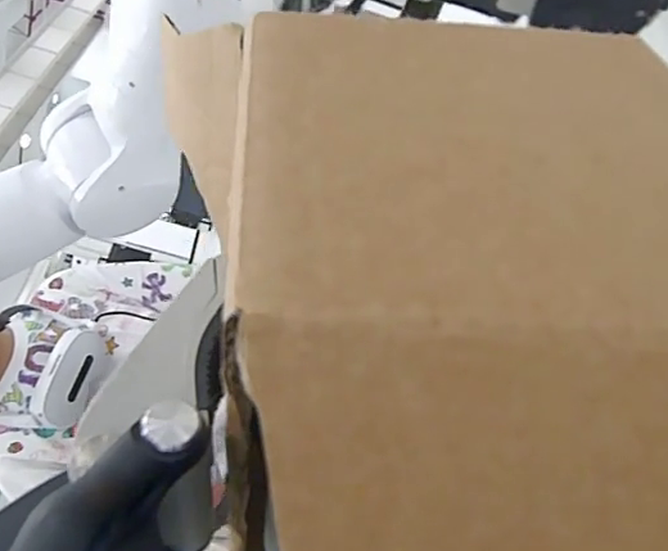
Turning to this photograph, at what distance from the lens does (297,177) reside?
0.086m

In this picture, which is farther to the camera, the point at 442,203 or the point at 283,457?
the point at 442,203

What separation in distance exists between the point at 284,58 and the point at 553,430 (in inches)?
3.09

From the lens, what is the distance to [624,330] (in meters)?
0.071

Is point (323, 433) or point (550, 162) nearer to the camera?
point (323, 433)

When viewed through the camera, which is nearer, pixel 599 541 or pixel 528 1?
pixel 599 541

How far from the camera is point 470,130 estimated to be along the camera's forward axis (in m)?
0.099

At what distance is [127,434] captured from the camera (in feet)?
0.261

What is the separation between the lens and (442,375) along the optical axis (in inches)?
2.60

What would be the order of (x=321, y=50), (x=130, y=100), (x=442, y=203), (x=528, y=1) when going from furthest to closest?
(x=130, y=100) > (x=528, y=1) > (x=321, y=50) > (x=442, y=203)

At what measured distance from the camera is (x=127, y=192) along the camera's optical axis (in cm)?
49.6

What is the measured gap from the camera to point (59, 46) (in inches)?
224.41

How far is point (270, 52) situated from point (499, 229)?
0.188 ft

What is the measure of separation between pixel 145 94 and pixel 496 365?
41.9cm

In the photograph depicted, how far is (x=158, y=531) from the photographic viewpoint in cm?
7.6

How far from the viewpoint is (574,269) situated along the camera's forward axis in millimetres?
77

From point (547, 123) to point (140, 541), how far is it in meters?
0.087

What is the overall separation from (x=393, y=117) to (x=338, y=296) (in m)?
0.042

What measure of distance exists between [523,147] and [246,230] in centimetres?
4.7

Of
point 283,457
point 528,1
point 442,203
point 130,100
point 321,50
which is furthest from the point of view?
point 130,100

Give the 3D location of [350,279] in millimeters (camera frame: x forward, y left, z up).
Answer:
(71, -2, 0)

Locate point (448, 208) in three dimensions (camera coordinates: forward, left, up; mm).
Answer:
(83, -15, 9)

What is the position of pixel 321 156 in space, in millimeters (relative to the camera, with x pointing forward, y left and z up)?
(91, 2, 18)
